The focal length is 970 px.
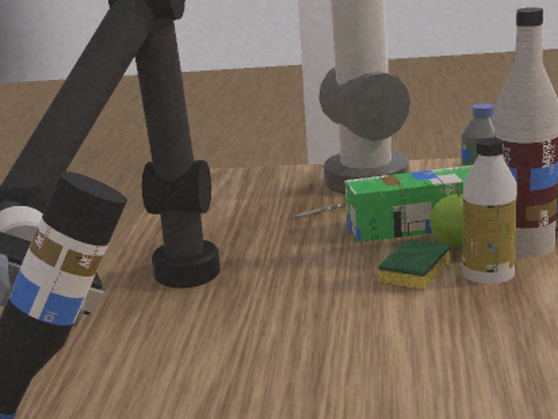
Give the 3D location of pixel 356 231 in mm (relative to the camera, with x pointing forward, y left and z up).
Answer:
(1325, -105, -30)

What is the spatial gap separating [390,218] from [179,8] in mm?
415

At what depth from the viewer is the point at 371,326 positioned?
1.10m

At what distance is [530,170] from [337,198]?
36.6 centimetres

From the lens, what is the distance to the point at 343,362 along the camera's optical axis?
1.03 meters

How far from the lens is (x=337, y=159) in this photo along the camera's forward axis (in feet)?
5.15

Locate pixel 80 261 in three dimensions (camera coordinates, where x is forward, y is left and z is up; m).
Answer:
(0.788, 0.162, -0.042)

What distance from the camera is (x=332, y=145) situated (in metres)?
2.86

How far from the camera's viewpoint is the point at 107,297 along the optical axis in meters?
1.22

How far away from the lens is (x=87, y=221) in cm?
77.8

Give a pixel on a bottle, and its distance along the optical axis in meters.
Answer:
(531, 138), 1.191 meters

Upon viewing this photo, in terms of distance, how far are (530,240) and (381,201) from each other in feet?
0.65

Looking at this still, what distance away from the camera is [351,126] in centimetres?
146.2

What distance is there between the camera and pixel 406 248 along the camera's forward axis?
1237mm

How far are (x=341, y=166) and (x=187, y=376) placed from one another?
0.60 meters
